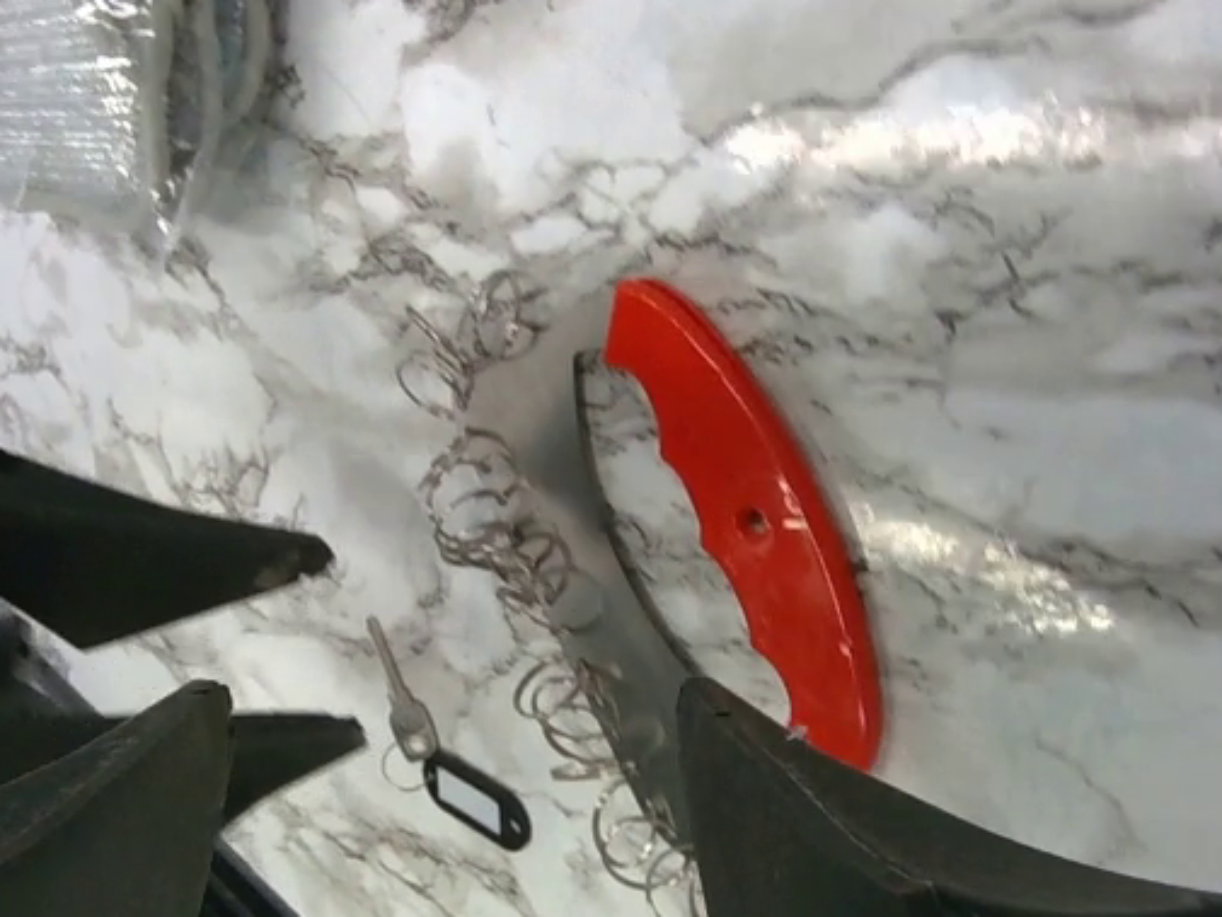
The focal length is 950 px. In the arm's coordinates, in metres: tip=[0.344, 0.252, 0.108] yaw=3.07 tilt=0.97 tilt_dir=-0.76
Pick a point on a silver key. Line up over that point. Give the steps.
Silver key: pixel (414, 729)
Spot straight below the gripper: (762, 581)
Error right in the picture: about -0.134 m
Error up in the picture: about -0.088 m
Picture right, in the arm's axes = (cos(yaw), sin(yaw)) = (cos(3.07), sin(3.07)) = (-0.997, 0.072)
Picture up, in the arm's axes = (-sin(yaw), cos(yaw)) = (-0.072, -0.997)
Move = error right * picture right + error up * picture up = -0.134 * (-0.997, 0.072) + (-0.088) * (-0.072, -0.997) = (0.140, 0.078) m
Goal = tip + move = (0.344, 0.252) + (0.140, 0.078) = (0.484, 0.330) m
Length of the move = sqrt(0.140^2 + 0.078^2) = 0.160 m
Lined up to begin with (within 0.02 m)? 0.160 >= 0.02, so no
